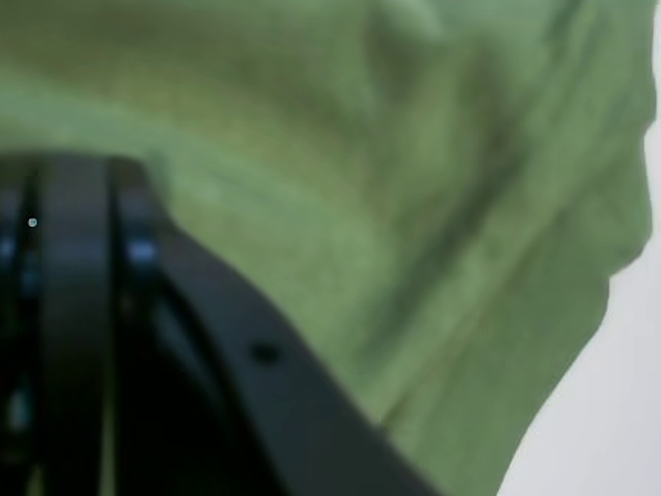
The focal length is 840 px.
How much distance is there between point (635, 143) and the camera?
17.8 cm

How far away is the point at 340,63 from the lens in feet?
0.479

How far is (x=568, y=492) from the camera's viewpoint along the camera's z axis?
0.200 m

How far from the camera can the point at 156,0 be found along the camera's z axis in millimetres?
135

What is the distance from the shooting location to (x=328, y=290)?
15.3 centimetres

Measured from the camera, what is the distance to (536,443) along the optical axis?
194mm

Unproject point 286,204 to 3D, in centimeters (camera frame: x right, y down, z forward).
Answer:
(-0.8, -0.7, 14.9)

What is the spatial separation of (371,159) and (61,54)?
0.184 feet

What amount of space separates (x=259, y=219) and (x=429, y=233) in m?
0.032

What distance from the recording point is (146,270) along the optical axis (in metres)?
0.092

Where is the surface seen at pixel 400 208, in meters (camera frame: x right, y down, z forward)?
(0.011, -0.007, 0.158)

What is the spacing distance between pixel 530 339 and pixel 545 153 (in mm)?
35

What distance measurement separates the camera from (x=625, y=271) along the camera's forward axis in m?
0.188

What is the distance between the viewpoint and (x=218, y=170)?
5.66 inches

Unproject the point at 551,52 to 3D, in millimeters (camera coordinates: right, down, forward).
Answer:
(36, -33, 163)
